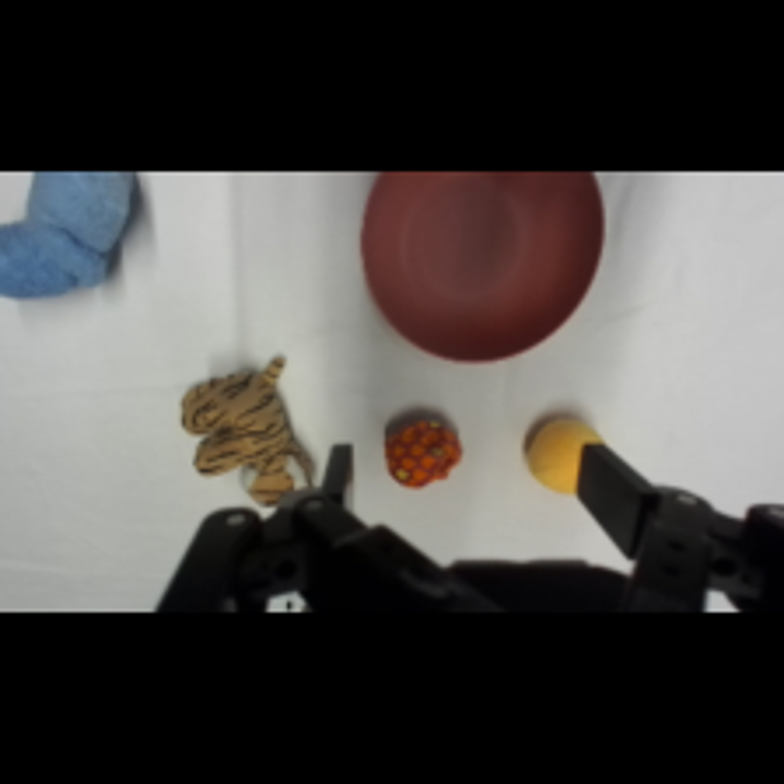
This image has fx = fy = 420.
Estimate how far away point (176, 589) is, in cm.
8.0
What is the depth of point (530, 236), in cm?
35.9
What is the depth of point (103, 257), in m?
0.345
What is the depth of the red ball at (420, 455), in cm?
37.5
